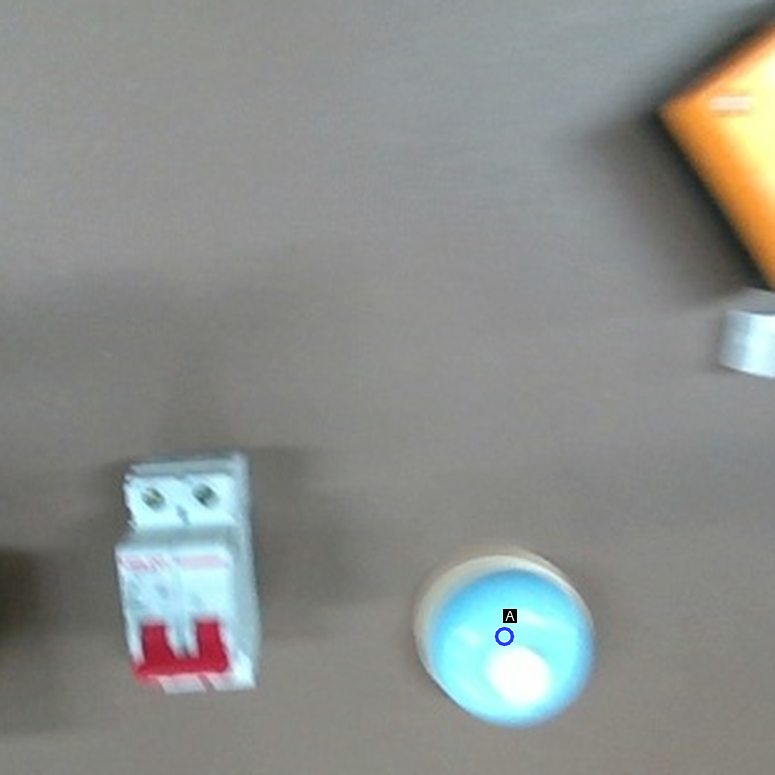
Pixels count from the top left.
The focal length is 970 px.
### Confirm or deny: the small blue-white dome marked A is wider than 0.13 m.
no

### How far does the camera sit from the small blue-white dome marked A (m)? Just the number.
0.342

